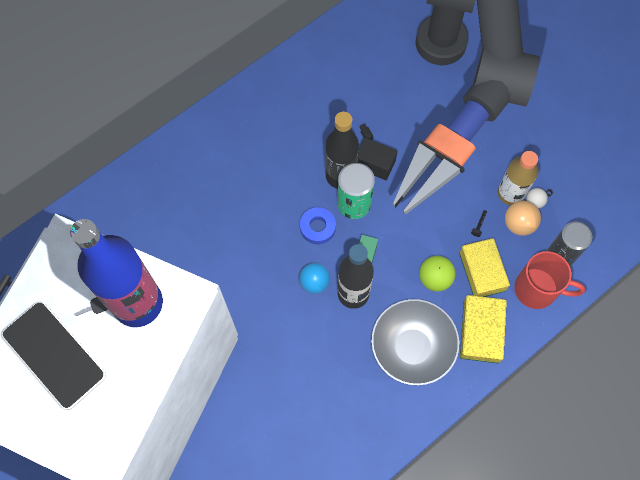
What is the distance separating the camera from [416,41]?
5.718 ft

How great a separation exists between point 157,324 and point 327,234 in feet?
1.513

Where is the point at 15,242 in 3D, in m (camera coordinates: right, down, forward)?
(-0.584, 0.005, 1.614)

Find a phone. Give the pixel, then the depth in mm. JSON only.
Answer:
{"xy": [54, 355], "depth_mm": 1212}

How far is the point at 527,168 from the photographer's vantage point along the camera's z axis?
1.507 m

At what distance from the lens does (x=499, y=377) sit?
4.995 feet

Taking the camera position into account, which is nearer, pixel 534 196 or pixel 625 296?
pixel 534 196

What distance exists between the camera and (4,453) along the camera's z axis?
147.9 cm

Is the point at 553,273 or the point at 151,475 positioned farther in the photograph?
the point at 553,273

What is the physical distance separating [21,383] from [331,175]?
26.99 inches

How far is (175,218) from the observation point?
64.16 inches

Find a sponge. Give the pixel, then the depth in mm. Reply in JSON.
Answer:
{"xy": [483, 329], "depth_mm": 1515}

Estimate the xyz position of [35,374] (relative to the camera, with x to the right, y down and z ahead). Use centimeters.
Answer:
(-40.7, 19.2, 120.3)

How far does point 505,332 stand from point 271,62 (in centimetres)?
72.5

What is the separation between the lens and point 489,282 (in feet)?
5.056

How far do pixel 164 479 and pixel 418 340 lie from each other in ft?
1.673

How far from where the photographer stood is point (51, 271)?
1265mm

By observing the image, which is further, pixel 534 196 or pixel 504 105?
pixel 534 196

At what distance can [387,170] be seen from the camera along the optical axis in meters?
1.611
